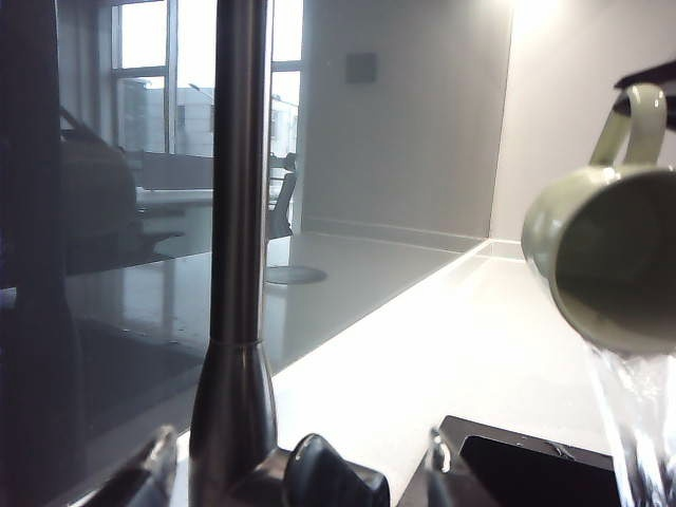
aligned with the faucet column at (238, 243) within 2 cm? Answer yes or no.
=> no
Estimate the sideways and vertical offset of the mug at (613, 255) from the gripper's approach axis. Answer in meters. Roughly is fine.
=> 0.16 m right, 0.06 m down
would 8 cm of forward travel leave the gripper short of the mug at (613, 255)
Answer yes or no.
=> yes
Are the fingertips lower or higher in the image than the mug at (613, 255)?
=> lower
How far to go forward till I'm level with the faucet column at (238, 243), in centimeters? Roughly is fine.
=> about 11 cm
